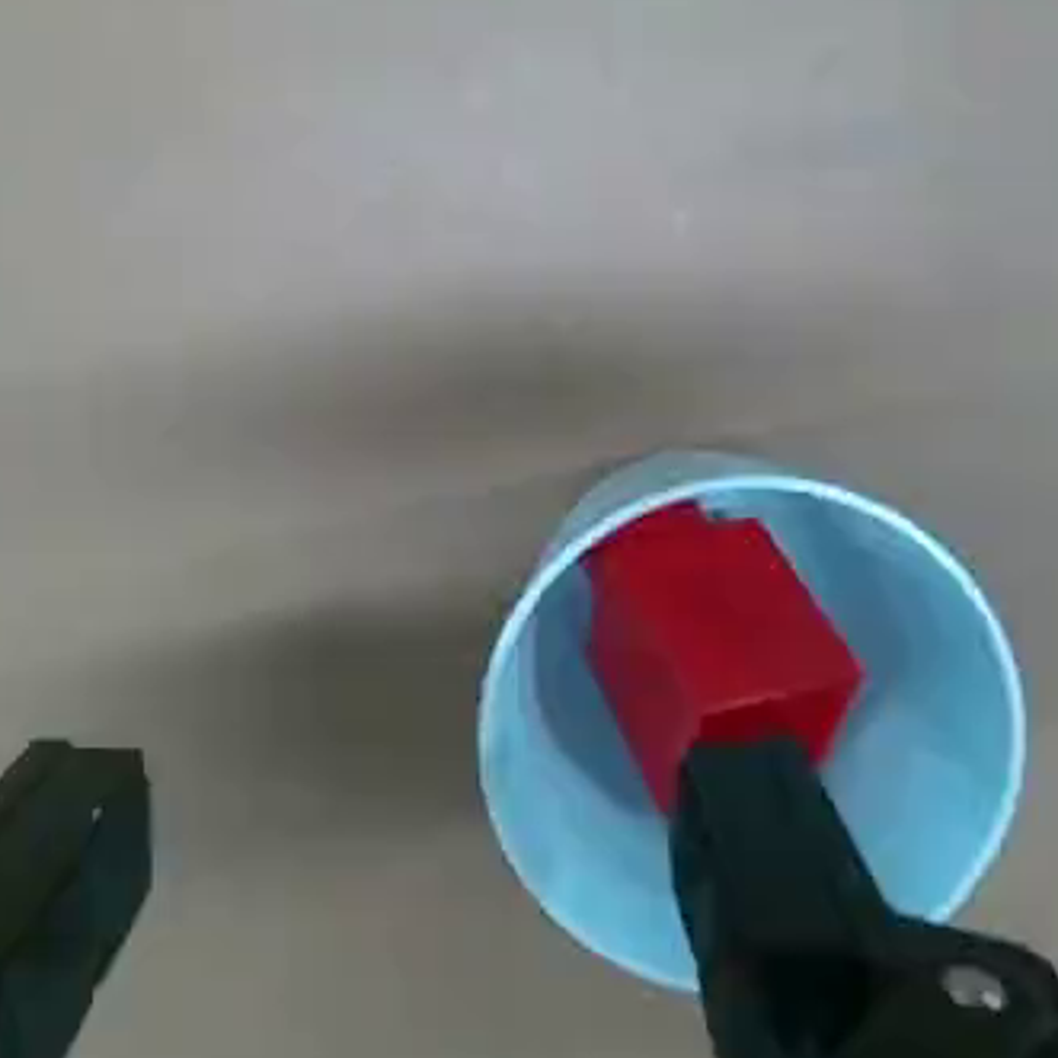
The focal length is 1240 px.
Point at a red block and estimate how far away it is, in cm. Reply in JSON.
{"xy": [714, 650], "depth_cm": 20.1}
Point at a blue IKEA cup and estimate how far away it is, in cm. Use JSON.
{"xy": [925, 762], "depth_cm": 19.4}
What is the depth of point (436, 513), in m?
0.253
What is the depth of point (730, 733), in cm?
19.4
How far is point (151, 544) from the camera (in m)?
0.255
